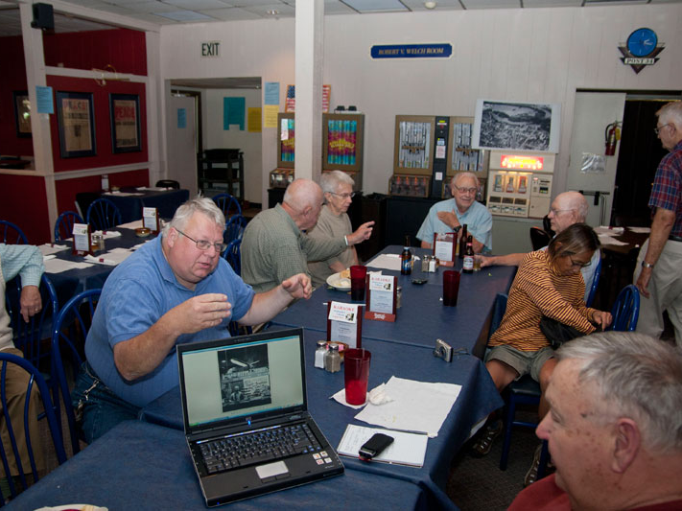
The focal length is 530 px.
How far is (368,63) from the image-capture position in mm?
7125

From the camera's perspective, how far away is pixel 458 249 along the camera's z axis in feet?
13.3

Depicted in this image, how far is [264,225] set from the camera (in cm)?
307

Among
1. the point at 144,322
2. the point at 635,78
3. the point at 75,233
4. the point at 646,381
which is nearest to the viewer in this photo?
the point at 646,381

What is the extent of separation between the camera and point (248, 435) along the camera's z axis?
4.80 feet

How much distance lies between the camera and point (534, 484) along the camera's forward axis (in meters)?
1.27

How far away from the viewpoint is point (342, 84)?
7.31m

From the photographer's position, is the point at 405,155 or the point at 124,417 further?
the point at 405,155

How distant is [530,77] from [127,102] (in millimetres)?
5668

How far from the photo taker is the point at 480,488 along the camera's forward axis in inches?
103

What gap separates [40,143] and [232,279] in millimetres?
5608

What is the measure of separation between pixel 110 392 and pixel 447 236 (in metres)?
2.56

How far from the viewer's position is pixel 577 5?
609 cm

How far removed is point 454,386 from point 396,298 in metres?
0.76

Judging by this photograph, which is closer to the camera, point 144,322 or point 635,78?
point 144,322

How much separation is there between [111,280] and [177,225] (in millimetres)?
301

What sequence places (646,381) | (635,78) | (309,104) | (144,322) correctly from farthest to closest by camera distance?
(635,78) > (309,104) > (144,322) > (646,381)

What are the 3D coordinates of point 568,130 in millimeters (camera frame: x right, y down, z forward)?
(2728, -1498, 6456)

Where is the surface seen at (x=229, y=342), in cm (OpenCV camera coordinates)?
(-31, 24, 147)

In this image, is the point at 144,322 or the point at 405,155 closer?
the point at 144,322

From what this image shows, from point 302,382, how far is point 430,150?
547 cm

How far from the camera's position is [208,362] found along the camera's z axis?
145 cm

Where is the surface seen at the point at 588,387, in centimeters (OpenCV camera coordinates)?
(46, 25, 101)
